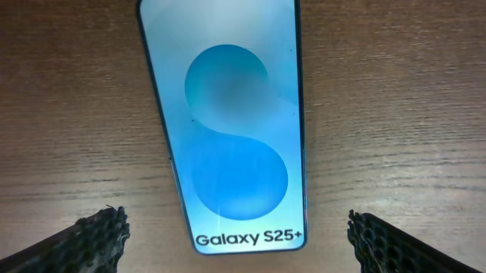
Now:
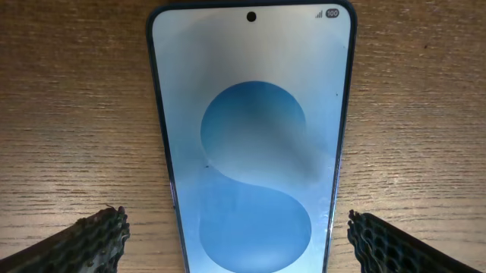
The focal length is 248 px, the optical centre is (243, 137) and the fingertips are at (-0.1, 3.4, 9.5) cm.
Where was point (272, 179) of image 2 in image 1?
[247, 128]
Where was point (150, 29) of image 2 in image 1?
[139, 12]
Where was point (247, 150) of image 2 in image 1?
[224, 103]
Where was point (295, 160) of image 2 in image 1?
[265, 110]
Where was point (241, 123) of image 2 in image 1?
[216, 80]
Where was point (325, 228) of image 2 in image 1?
[299, 173]
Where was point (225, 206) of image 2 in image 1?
[212, 156]
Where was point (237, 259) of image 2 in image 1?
[227, 206]
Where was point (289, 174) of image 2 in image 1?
[261, 122]
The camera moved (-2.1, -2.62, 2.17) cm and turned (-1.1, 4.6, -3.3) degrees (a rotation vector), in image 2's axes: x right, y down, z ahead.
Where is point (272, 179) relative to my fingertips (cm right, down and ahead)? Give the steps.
Match in image 1: (247, 128)
Lens distortion: small
With the camera's turn undone = (247, 128) rotated by (1.1, -4.6, 3.3) degrees = (228, 123)
Shift in y = 123 − 179 = -56 px
Pixels from centre = 123 − 137 = -14 px
Depth = (focal length × move down − pixels from centre × move ahead) / shift = (248 × (-2.62) − (-14) × 2.17) / (-56) = (-649.76 − (-30.38)) / (-56) = -619.38 / (-56) = 11.1 cm
Right of the camera = (x − centre x) × depth / focal length = (272 − 243) × 11.1 / 248 = 1.3 cm
Down from the camera = (y − centre y) × depth / focal length = (179 − 137) × 11.1 / 248 = 1.9 cm
Offset = (right, down, depth) − fingertips = (1.3, 1.9, 11.1) − (-0.1, 3.4, 9.5) = (1.4, -1.5, 1.6) cm
Between the fingers? no
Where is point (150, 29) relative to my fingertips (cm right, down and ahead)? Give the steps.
Match in image 1: (139, 12)
Lens distortion: small
With the camera's turn undone = (139, 12) rotated by (1.1, -4.6, 3.3) degrees = (121, -6)
Shift in y = -6 − 29 = -35 px
Pixels from centre = -6 − 137 = -143 px
Depth = (focal length × move down − pixels from centre × move ahead) / shift = (248 × (-2.62) − (-143) × 2.17) / (-35) = (-649.76 − (-310.31)) / (-35) = -339.45 / (-35) = 9.7 cm
Right of the camera = (x − centre x) × depth / focal length = (150 − 243) × 9.7 / 248 = -3.6 cm
Down from the camera = (y − centre y) × depth / focal length = (29 − 137) × 9.7 / 248 = -4.2 cm
Offset = (right, down, depth) − fingertips = (-3.6, -4.2, 9.7) − (-0.1, 3.4, 9.5) = (-3.5, -7.6, 0.2) cm
Between the fingers? no
